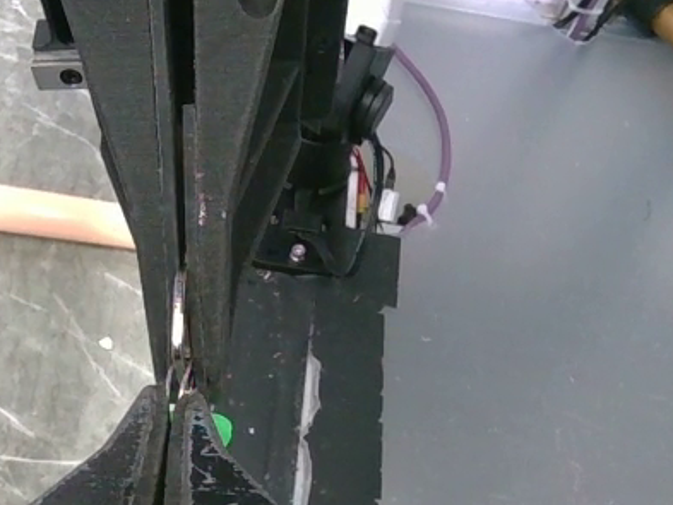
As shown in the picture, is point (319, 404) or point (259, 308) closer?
point (319, 404)

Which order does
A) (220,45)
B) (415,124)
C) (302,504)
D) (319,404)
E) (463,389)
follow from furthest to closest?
(415,124)
(463,389)
(319,404)
(302,504)
(220,45)

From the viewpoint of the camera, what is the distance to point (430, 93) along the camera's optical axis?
2.274ft

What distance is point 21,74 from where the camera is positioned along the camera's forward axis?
24.52 inches

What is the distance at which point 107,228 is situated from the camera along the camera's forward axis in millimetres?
520

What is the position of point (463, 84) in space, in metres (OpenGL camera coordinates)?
(0.111, 0.151, -0.718)

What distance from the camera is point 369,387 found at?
1.664ft

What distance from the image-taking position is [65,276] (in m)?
0.513

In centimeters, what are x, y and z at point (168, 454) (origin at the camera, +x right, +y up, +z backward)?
(-2.4, -2.9, -10.3)

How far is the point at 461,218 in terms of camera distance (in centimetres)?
61.9

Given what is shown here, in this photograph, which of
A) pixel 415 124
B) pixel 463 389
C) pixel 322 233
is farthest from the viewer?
pixel 415 124

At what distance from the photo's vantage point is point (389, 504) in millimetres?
463

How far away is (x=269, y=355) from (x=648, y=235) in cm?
33.6

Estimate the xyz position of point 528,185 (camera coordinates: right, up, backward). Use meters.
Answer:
(0.154, 0.053, -0.655)

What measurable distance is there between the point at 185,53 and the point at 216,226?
33 millimetres

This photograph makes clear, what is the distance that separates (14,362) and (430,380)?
285mm

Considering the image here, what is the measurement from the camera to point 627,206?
664 mm

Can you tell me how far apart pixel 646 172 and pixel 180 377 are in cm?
62.7

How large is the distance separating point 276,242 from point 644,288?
0.287m

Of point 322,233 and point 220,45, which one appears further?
point 322,233

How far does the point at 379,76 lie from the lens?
51.1 centimetres

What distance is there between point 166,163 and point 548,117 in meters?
0.622
